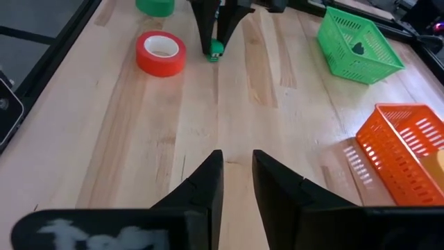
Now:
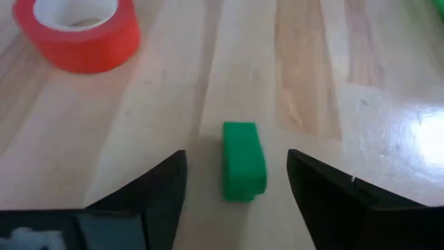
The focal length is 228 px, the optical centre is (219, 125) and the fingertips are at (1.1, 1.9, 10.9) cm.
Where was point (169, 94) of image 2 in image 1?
[201, 88]
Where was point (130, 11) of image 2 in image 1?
[185, 52]
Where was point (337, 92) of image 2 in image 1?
[275, 89]
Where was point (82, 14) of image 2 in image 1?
[160, 49]
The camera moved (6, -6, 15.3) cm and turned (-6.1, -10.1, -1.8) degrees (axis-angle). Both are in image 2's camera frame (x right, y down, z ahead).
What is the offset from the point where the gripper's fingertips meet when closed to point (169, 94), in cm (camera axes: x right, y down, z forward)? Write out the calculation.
Match in image 1: (201, 88)
Lens distortion: small
Corrected for the turn = (201, 88) rotated by (6.1, 10.1, 1.8) degrees = (243, 62)
Shift in x = 243 - 169 = 74 px
Pixels from centre = 243 - 219 = 24 px
Depth = (focal length · move right - pixels from centre · move ahead) / shift = (228 · 6 - 24 · 15.3) / 74 = (1368 - 367.2) / 74 = 1000.8 / 74 = 13.5 cm
Right of the camera = (x - centre x) · depth / focal length = (169 - 219) · 13.5 / 228 = -3.0 cm
Down from the camera = (y - centre y) · depth / focal length = (94 - 125) · 13.5 / 228 = -1.8 cm
From the fingertips = (right, down, depth) - fingertips = (-3.0, -1.8, 13.5) - (1.1, 1.9, 10.9) = (-4.1, -3.7, 2.6) cm
Between the fingers? no
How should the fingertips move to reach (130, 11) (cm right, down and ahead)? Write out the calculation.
Match in image 1: (185, 52)
Lens distortion: small
Corrected for the turn = (185, 52) rotated by (6.1, 10.1, 1.8) degrees = (228, 25)
Shift in x = 228 - 130 = 98 px
Pixels from centre = 228 - 219 = 9 px
Depth = (focal length · move right - pixels from centre · move ahead) / shift = (228 · 6 - 9 · 15.3) / 98 = (1368 - 137.7) / 98 = 1230.3 / 98 = 12.6 cm
Right of the camera = (x - centre x) · depth / focal length = (130 - 219) · 12.6 / 228 = -4.9 cm
Down from the camera = (y - centre y) · depth / focal length = (11 - 125) · 12.6 / 228 = -6.3 cm
From the fingertips = (right, down, depth) - fingertips = (-4.9, -6.3, 12.6) - (1.1, 1.9, 10.9) = (-6.0, -8.2, 1.7) cm
Between the fingers? no
